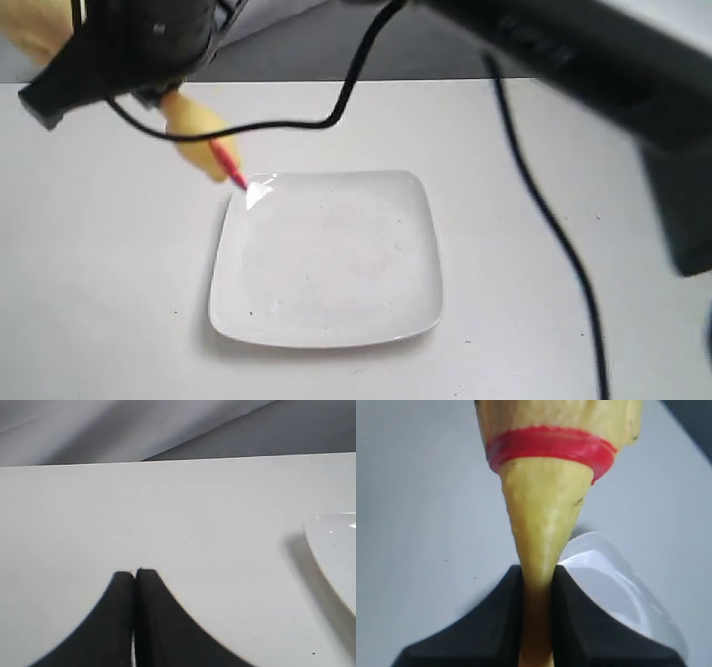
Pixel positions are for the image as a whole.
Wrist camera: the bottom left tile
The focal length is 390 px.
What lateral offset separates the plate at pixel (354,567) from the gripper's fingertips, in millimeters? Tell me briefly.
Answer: About 223 mm to the right.
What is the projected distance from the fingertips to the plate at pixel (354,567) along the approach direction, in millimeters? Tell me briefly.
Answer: About 251 mm.
